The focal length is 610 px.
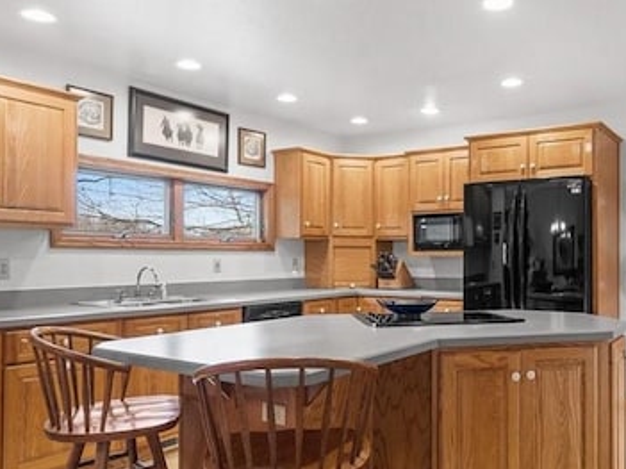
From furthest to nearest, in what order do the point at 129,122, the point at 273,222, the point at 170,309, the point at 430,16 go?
the point at 273,222 → the point at 129,122 → the point at 170,309 → the point at 430,16

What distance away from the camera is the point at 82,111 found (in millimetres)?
4215

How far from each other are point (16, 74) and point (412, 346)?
308cm

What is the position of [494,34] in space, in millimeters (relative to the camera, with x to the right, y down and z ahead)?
(1015, -1113, 3305)

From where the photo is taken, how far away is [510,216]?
4222 millimetres

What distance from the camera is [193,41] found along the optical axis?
12.2ft

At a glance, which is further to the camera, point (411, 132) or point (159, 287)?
point (411, 132)

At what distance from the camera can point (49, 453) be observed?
3288 mm

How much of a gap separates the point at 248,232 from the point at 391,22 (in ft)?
8.63

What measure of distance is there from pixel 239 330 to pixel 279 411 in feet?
1.96

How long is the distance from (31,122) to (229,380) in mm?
2293

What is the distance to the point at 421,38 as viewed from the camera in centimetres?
344

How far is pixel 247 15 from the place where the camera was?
10.7 ft

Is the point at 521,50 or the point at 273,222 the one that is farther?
the point at 273,222

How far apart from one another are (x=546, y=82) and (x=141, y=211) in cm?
303

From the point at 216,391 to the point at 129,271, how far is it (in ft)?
9.94

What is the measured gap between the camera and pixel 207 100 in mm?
5015

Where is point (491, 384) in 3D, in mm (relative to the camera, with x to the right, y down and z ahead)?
(690, 581, 2266)

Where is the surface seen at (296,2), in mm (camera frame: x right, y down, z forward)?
(-65, -1133, 3060)

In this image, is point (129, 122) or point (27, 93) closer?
point (27, 93)

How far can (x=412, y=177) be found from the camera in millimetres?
5392

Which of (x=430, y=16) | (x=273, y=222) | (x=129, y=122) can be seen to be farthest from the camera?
(x=273, y=222)

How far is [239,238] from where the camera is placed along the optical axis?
532 cm
